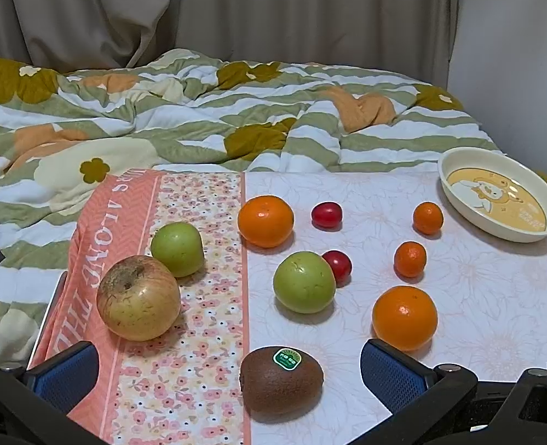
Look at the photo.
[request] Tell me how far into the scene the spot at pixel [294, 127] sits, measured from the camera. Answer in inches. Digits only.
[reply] 38.3
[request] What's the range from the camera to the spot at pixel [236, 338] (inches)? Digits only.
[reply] 13.4
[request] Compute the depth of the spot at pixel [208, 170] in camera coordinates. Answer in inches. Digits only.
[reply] 34.5
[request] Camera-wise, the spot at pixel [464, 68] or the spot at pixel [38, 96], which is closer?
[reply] spot at pixel [38, 96]
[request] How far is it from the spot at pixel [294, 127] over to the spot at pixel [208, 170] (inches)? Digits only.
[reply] 9.6
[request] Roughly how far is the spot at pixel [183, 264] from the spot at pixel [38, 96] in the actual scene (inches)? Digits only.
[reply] 36.1
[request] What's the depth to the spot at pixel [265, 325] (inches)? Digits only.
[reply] 14.0
